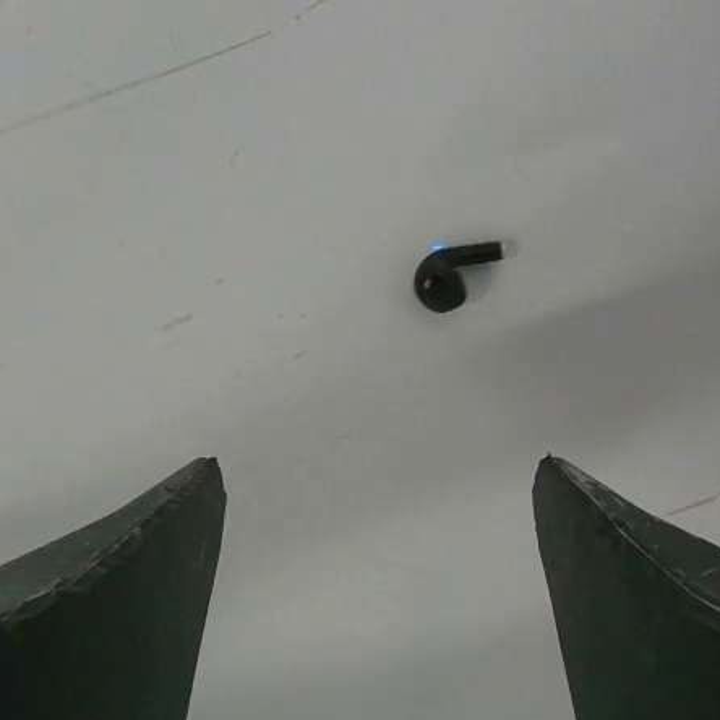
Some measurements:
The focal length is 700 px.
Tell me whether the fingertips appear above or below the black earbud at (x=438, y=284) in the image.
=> In the image, the fingertips are below the black earbud at (x=438, y=284).
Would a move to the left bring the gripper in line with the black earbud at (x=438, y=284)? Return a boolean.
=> false
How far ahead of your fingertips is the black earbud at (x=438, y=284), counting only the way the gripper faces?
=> 0.080 m or so.
